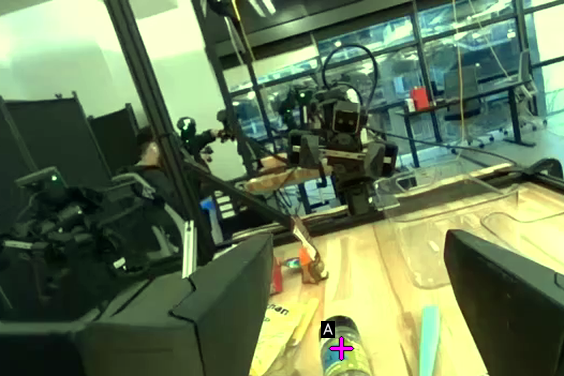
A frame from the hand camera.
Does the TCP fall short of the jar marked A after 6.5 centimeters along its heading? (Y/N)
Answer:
Y
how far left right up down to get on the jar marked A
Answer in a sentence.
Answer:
To aim the arm at the jar marked A, jog it 0.4 centimeters to the left and 19.8 centimeters down.
